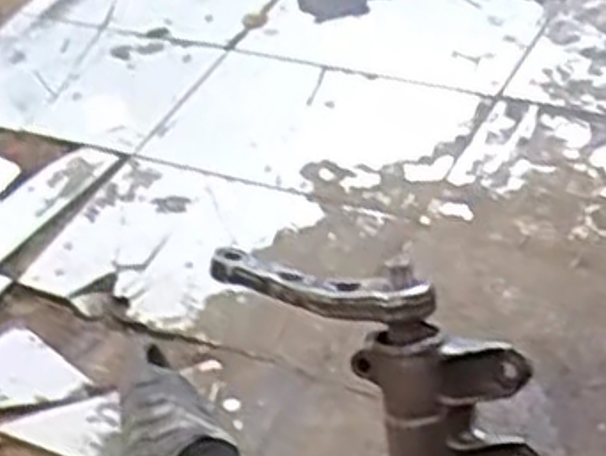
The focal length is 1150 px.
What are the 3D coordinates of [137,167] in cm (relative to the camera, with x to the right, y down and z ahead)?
(-20.2, -7.3, 140.5)

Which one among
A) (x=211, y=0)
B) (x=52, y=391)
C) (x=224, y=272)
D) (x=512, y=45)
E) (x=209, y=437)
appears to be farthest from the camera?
(x=211, y=0)

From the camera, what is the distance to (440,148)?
1374 millimetres

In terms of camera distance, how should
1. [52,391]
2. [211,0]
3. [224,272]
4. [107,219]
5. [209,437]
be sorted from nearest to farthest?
1. [224,272]
2. [209,437]
3. [52,391]
4. [107,219]
5. [211,0]

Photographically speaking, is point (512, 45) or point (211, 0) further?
point (211, 0)

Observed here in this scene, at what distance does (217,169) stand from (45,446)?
419 mm

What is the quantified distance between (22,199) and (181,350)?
0.323 meters

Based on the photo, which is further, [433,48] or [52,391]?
[433,48]

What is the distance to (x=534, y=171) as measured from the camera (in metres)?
1.327

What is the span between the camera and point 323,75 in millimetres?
1498

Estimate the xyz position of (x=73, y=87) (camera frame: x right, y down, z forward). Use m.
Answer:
(-0.305, -0.186, 1.535)

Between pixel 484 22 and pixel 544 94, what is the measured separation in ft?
0.588

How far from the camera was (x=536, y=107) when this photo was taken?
1401 millimetres

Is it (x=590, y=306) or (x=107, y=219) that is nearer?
(x=590, y=306)

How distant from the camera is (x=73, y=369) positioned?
117.7cm

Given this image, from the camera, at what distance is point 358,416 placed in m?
1.107

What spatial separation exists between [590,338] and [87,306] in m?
0.534

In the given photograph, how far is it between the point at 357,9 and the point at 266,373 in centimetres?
63.7

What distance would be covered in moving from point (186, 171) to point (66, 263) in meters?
0.188

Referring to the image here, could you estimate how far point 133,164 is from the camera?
4.627 ft

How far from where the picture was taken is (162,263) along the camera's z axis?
1.283 metres

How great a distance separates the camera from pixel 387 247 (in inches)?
49.98

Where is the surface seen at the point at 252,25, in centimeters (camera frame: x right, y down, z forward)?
(-7.0, -27.5, 159.5)
